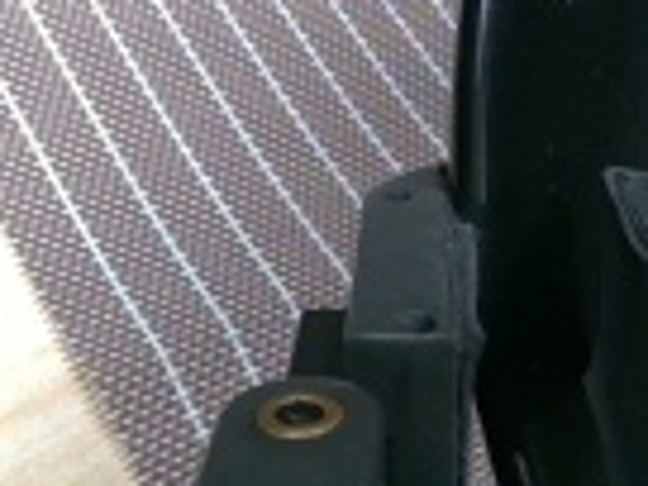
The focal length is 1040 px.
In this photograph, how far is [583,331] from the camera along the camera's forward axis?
111 millimetres

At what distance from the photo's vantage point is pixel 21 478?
0.560 feet

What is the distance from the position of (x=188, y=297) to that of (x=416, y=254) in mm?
108

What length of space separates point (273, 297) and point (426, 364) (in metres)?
0.119

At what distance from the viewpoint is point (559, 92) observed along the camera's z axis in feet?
0.385

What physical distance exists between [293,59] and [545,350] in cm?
13.3

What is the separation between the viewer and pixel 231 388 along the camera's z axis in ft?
0.610

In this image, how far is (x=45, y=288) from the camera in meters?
0.187

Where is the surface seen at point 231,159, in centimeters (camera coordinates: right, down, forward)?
(-1.8, -1.7, 21.0)

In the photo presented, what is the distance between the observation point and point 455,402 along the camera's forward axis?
3.15 inches

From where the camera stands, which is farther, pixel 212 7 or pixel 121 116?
pixel 212 7

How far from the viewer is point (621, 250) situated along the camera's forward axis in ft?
0.314

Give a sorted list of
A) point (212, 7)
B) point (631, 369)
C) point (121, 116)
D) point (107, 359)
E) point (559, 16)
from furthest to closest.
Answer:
point (212, 7) > point (121, 116) > point (107, 359) > point (559, 16) > point (631, 369)

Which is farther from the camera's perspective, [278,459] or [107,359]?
[107,359]

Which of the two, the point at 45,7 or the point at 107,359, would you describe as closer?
the point at 107,359

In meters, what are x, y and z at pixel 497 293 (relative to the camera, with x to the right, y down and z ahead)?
(0.018, 0.005, 0.104)

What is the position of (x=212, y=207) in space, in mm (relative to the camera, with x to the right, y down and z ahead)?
(-21, -7, 203)

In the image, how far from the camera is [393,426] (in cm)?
8.0

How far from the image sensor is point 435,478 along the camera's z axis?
3.17 inches

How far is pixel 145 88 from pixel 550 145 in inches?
4.59

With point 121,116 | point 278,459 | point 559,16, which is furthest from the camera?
point 121,116
